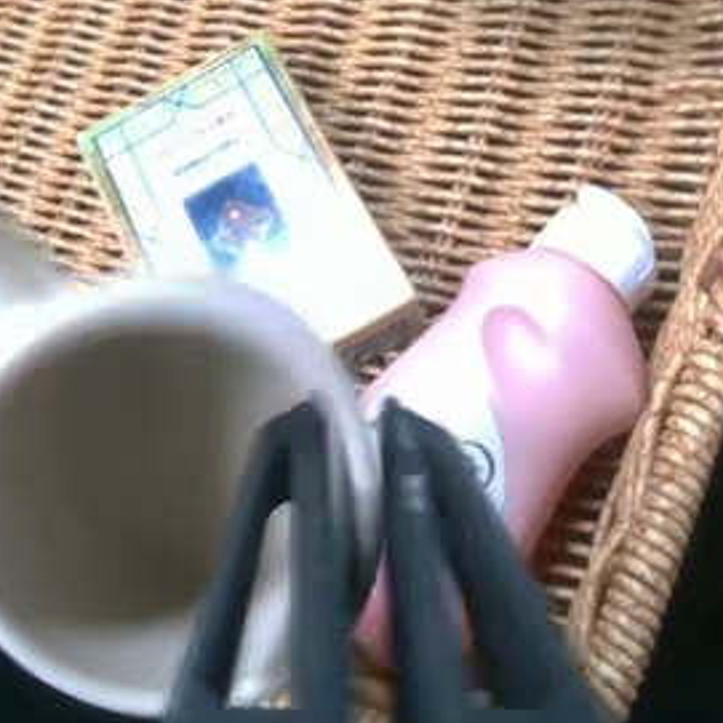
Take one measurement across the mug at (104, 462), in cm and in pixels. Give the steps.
Real size ≈ 5.2 cm
Opposite edges: (24, 669), (176, 281)
Apparent size = sqrt((176 - 24)^2 + (669 - 281)^2) = 417 px
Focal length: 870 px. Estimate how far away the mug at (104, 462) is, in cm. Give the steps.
Distance = focal length * real size / apparent size = 870 * 5.2 / 417 = 10.8 cm
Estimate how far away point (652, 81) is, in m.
0.21
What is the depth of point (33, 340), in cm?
10.4
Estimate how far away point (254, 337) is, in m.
0.11
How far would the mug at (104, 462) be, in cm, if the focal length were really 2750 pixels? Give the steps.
Distance = focal length * real size / apparent size = 2750 * 5.2 / 417 = 34.3 cm
